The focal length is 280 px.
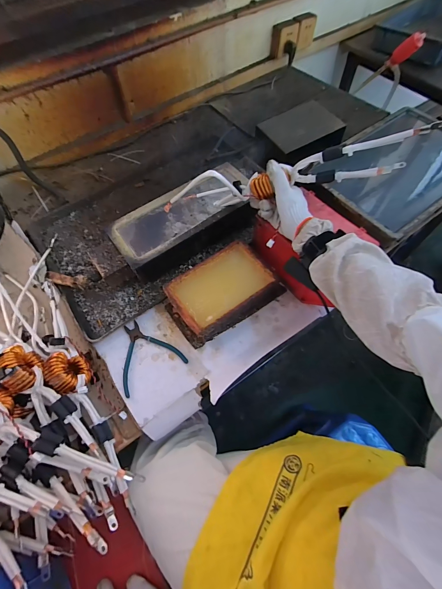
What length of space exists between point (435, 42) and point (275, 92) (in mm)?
608

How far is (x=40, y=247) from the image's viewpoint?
0.683 meters

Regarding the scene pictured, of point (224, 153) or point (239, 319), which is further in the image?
point (224, 153)

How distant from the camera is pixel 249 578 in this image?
1.154 ft

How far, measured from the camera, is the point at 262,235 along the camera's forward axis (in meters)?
0.565

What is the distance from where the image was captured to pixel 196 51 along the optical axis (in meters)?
0.890

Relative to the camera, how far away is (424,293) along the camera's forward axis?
0.294 m

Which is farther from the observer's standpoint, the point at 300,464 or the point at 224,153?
the point at 224,153

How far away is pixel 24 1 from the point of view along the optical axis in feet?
2.005

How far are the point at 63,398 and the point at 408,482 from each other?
1.596ft

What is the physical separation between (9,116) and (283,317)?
867 mm

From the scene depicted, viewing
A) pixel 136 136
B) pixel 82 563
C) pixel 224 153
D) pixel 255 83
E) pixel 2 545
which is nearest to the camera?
pixel 2 545

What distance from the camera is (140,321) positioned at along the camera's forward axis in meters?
0.586

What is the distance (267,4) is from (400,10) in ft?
2.824

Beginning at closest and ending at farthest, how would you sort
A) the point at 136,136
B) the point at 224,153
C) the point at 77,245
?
the point at 77,245, the point at 224,153, the point at 136,136

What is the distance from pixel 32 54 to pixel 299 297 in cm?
87.1

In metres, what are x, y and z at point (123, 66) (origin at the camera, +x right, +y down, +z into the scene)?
(-0.284, -0.660, 0.801)

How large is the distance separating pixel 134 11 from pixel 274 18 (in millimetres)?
514

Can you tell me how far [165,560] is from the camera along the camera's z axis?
424 millimetres

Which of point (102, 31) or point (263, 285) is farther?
point (102, 31)

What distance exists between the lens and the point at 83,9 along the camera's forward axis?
0.669 m

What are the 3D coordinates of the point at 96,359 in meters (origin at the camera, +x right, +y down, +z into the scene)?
(-0.252, 0.132, 0.560)

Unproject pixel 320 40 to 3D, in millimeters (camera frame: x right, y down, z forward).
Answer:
(399, -1020, 1109)
